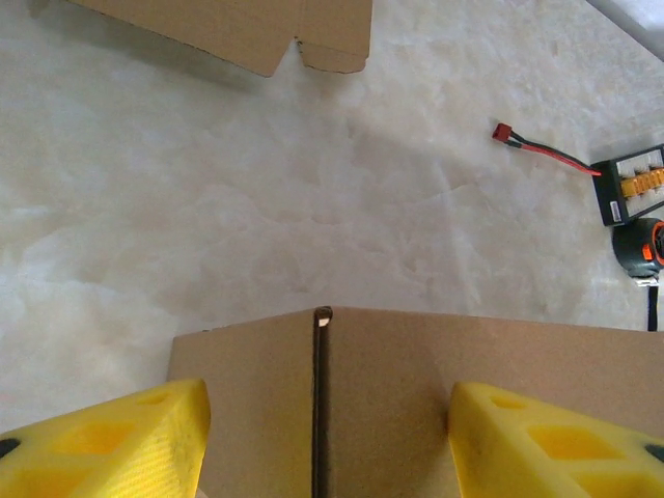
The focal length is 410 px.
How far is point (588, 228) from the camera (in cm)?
40.3
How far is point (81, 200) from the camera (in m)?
0.192
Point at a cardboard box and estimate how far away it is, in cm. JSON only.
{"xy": [328, 398], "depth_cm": 8.3}
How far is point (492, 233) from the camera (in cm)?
33.2
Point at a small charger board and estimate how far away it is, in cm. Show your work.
Pixel: (630, 182)
Edges: (625, 155), (642, 215)
Size in the image = √((642 − 625)² + (215 − 155)²) = 62 px
True size ≈ 6.6 cm
Distance from the camera = focal length × true size ÷ size in the image = 410 × 6.6 ÷ 62 = 43.6 cm
